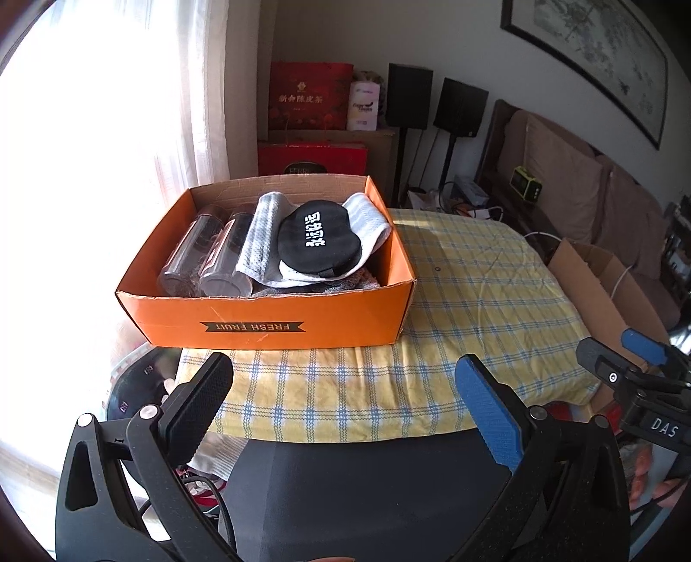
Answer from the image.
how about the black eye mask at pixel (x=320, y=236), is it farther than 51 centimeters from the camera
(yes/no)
no

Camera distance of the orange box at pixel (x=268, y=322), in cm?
about 22.9 centimeters

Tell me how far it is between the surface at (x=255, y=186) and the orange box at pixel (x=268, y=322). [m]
about 0.260 meters

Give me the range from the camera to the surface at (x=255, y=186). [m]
about 0.395 meters

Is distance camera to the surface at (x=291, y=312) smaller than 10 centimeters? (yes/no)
no

